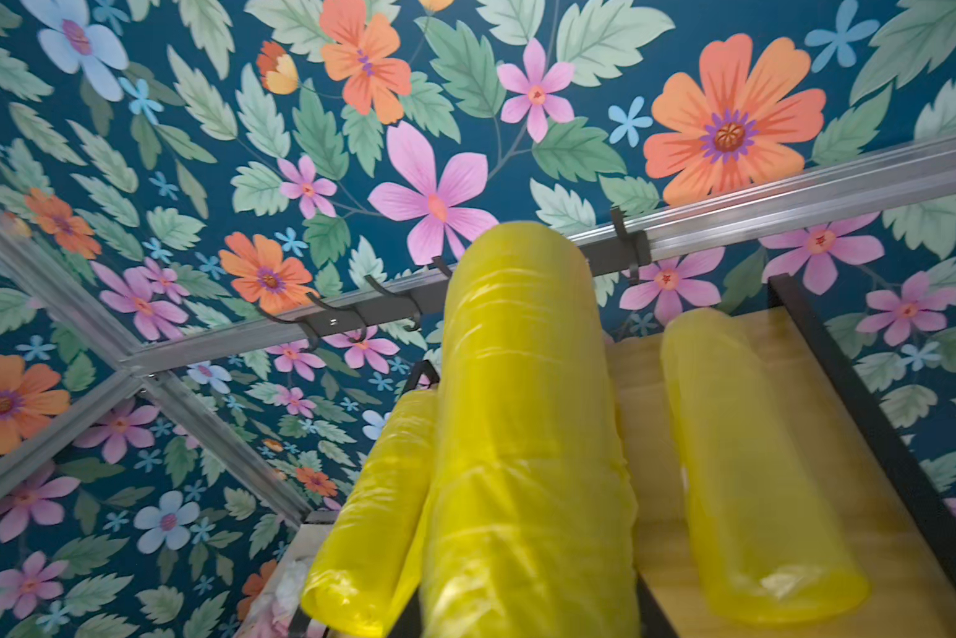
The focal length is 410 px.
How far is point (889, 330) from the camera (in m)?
0.376
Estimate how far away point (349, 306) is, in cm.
44.5
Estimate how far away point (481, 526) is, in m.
0.074
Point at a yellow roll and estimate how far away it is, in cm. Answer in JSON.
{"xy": [779, 572], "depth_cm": 14.6}
